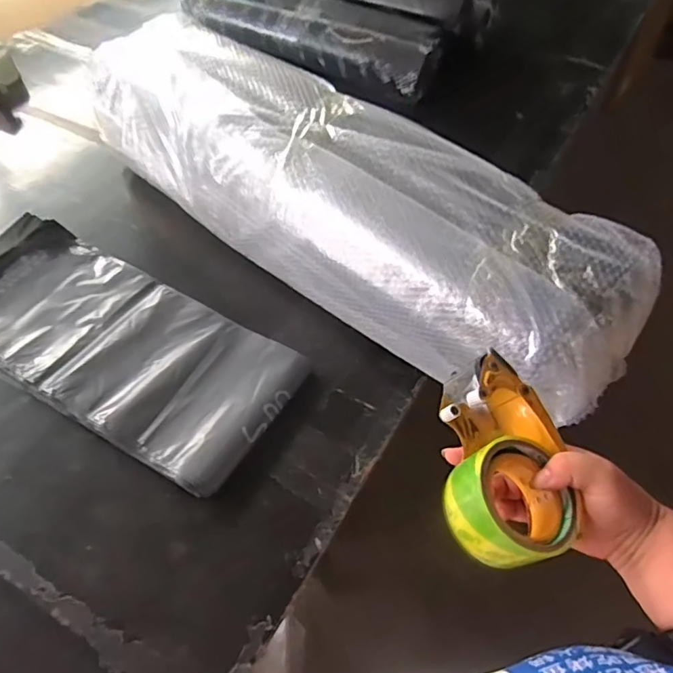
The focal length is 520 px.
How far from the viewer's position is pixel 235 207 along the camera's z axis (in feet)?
2.420

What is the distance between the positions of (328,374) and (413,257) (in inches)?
8.16

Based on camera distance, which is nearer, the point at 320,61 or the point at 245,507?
the point at 245,507

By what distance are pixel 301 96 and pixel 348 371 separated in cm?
36.5

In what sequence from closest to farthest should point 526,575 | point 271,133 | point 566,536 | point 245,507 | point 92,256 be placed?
point 566,536
point 245,507
point 271,133
point 92,256
point 526,575

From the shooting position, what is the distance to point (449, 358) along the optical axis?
1.933 feet

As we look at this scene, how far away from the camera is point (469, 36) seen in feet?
3.736

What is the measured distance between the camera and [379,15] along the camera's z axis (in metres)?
1.172

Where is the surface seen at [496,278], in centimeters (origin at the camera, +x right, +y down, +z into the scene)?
(15.9, -5.5, 52.5)

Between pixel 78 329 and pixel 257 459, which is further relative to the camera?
pixel 78 329

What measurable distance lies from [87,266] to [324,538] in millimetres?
535

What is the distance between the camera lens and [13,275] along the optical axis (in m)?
0.773

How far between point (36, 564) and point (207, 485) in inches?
7.60

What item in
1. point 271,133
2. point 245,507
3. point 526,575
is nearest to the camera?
point 245,507

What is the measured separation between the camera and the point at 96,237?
2.711 feet

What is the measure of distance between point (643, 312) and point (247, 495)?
48.2cm

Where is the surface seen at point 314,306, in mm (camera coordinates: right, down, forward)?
(-31, -40, 749)

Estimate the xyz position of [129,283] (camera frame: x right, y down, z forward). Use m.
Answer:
(-0.293, -0.072, 0.756)

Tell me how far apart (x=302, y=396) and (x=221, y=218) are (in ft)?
0.951

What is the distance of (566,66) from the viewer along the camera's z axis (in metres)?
1.217

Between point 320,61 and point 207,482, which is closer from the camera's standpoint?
point 207,482

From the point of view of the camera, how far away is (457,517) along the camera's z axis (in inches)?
15.06

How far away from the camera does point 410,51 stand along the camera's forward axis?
107.0 centimetres
